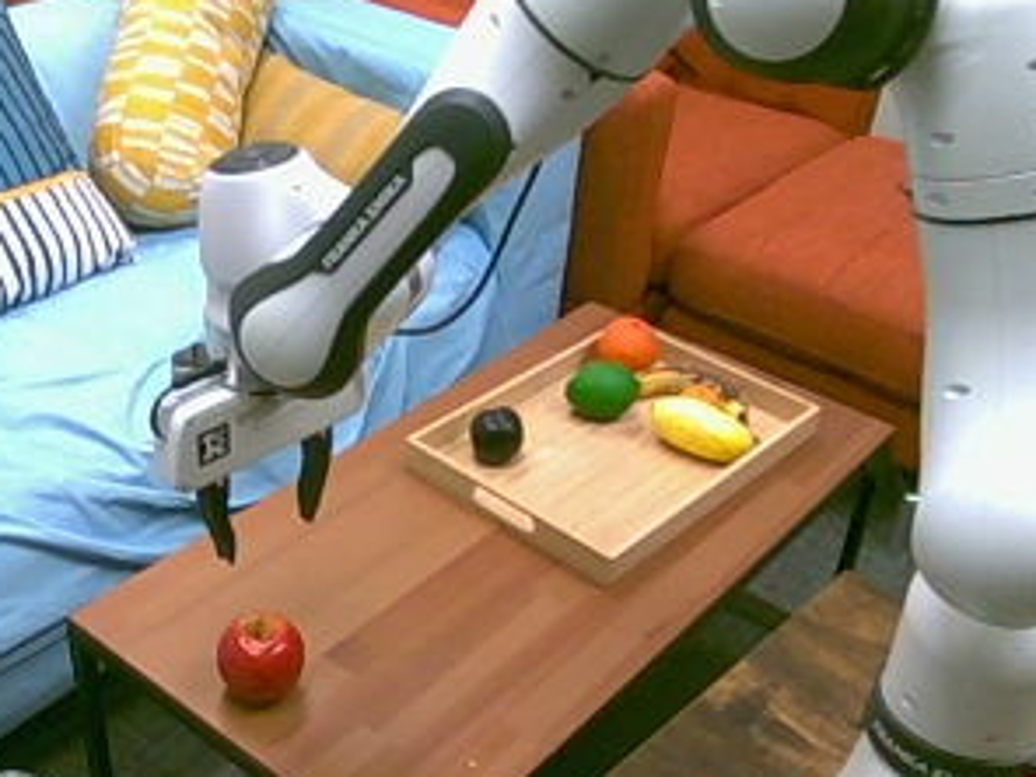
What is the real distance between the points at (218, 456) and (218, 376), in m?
0.065
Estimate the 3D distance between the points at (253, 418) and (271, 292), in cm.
20.6
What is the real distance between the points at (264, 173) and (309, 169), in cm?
3.6
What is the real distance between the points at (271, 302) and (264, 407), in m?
0.205
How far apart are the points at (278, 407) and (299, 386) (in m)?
0.179
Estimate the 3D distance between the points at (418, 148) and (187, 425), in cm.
31.9
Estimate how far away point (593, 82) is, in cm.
83.0
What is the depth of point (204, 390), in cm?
108.0
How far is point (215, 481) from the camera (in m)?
1.123
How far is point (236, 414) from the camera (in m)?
1.101
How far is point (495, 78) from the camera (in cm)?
83.3
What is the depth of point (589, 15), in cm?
80.1
